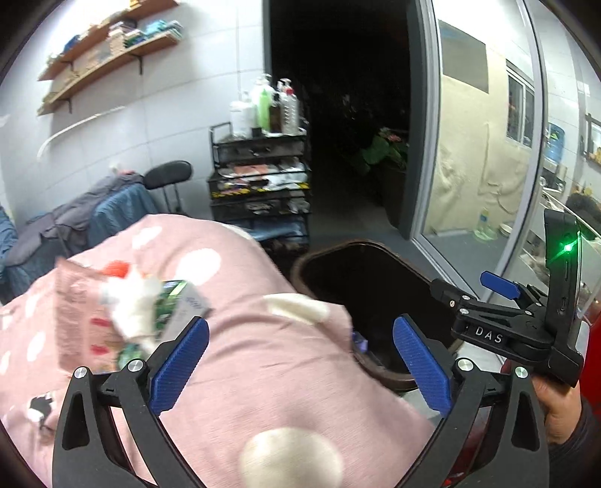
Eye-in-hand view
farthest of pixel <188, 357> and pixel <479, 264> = Pixel <479, 264>
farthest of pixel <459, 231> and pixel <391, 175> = Pixel <391, 175>
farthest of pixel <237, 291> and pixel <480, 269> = Pixel <480, 269>
